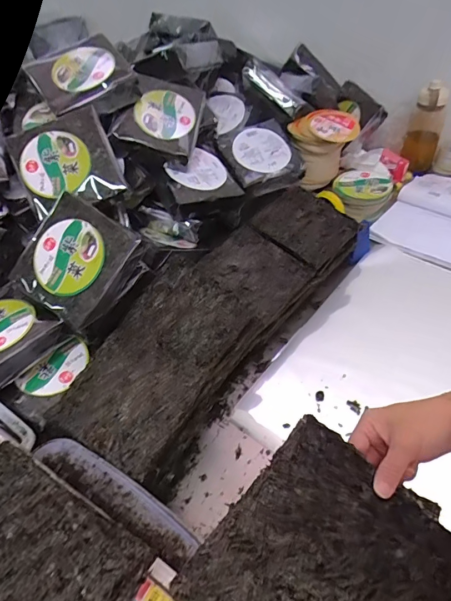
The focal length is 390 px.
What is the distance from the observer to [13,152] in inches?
32.18

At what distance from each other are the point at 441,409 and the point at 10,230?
35.29 inches

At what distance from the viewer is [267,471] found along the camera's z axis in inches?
14.12

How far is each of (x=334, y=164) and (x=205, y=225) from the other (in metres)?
0.543

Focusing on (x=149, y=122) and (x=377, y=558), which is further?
(x=149, y=122)

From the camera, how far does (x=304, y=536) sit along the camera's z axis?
1.096 ft

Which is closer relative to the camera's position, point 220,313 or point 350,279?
point 220,313

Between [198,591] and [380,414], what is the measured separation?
229mm

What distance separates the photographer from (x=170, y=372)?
2.043 ft

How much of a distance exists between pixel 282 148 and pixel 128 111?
0.418 metres

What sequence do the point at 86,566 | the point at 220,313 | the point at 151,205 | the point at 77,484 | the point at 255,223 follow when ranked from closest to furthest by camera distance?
the point at 86,566
the point at 77,484
the point at 220,313
the point at 255,223
the point at 151,205

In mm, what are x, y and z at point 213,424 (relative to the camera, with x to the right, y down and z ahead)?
(-22, 231, 731)

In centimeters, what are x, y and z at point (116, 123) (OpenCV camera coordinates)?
(-24.6, -40.0, 88.6)

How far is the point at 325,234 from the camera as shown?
884mm

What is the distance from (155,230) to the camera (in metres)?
1.007

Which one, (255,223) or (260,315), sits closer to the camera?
(260,315)

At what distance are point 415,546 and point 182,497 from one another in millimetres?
397

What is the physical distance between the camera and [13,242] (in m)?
0.895

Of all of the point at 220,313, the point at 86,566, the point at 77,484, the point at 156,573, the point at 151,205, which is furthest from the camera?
the point at 151,205

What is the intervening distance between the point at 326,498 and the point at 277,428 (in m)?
0.356

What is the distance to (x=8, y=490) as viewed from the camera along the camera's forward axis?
0.352m

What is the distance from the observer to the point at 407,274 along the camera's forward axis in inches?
39.18

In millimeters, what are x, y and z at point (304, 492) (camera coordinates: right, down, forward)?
(71, 173, 353)
